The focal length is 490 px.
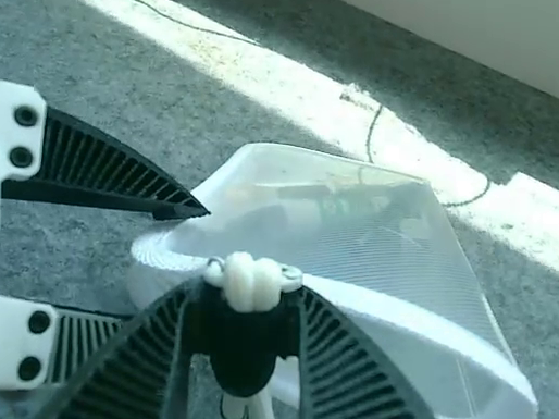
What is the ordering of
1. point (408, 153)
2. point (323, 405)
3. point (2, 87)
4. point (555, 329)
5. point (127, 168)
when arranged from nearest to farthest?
point (323, 405)
point (2, 87)
point (127, 168)
point (555, 329)
point (408, 153)

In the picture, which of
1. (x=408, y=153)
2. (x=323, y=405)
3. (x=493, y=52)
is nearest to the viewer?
(x=323, y=405)

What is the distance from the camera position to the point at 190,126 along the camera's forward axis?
0.345 m

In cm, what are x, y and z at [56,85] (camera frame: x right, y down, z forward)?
(-16.0, -8.9, 34.8)

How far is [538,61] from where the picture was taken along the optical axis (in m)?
0.436

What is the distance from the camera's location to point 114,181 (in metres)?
0.144

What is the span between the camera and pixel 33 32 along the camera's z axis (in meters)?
0.380

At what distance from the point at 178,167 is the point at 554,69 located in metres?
0.342

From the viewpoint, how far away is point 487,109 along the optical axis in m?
0.415

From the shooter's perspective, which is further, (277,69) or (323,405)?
(277,69)

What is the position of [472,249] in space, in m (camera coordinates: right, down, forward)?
(0.124, 0.026, 0.318)

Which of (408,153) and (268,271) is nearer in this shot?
(268,271)

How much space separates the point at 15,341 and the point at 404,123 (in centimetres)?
33.0

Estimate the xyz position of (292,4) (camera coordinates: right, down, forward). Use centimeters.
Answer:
(1.2, -19.7, 46.9)

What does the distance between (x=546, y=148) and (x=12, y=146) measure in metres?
0.394

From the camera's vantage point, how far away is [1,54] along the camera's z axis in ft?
1.174

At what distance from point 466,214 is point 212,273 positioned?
10.64 inches

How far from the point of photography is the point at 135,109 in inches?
13.61

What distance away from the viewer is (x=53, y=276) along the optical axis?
0.259 metres

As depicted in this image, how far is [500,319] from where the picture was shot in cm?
28.9

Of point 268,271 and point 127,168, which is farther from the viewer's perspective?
point 127,168

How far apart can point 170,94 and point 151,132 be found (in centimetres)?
4.3

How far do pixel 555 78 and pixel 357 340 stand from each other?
1.429ft
